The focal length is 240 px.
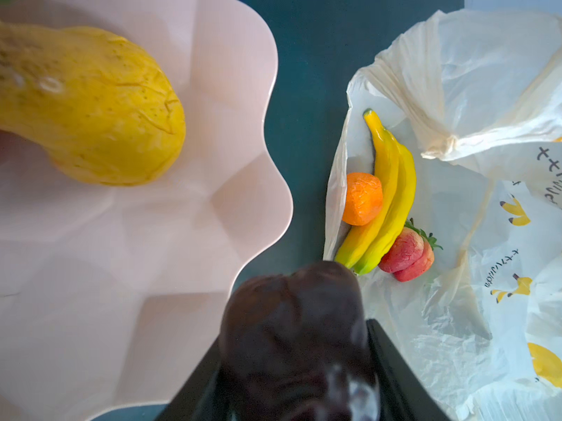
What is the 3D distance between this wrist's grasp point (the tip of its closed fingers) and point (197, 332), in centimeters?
7.2

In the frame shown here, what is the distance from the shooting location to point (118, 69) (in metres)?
0.100

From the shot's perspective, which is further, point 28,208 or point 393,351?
point 28,208

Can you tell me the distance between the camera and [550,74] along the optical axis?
0.331 feet

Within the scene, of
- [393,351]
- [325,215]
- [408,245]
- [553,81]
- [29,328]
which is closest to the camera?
[393,351]

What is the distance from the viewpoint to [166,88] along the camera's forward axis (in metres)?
0.120

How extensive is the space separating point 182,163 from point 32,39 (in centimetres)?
8.4

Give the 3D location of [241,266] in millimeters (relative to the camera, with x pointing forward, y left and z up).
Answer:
(155, 25, -34)

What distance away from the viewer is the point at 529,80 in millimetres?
109

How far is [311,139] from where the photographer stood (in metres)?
0.245

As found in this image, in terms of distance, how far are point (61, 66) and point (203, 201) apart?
0.304 ft

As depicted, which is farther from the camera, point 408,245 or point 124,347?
point 408,245

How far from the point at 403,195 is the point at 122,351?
0.332m

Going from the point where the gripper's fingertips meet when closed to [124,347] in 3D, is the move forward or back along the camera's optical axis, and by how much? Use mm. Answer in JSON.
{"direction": "forward", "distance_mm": 39}

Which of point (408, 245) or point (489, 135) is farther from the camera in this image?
point (408, 245)

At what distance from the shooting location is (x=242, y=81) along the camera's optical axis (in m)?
0.143

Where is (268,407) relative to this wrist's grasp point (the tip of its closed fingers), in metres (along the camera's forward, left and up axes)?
(-0.033, 0.009, 0.002)

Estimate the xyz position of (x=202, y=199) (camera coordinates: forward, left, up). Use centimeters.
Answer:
(16.5, 5.2, 0.8)

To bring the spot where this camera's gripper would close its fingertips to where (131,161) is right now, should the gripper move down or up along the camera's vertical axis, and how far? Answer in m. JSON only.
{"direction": "up", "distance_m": 0.070}

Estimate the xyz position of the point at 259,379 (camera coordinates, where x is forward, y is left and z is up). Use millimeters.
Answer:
(64, 5, -42)

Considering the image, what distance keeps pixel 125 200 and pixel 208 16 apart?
0.111 meters

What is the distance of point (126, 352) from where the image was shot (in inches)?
5.23

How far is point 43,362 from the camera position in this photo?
0.399 feet

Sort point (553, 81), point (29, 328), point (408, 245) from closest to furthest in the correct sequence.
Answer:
point (553, 81), point (29, 328), point (408, 245)

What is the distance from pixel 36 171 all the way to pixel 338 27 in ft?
0.914

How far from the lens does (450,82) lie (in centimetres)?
12.2

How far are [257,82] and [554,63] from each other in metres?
0.149
